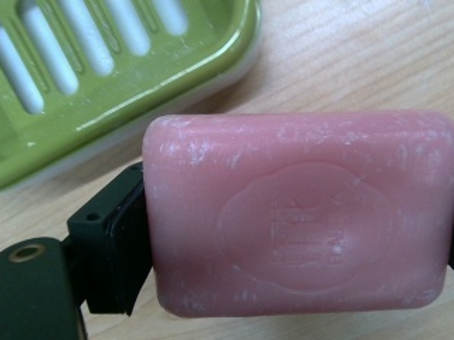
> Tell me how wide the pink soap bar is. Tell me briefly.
46 mm wide.
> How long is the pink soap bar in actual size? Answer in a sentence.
It's 69 mm long.
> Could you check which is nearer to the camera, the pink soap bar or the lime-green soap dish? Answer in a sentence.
The pink soap bar is closer to the camera.
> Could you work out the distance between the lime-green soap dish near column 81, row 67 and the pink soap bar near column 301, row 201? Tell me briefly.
Best guess: 116 mm.
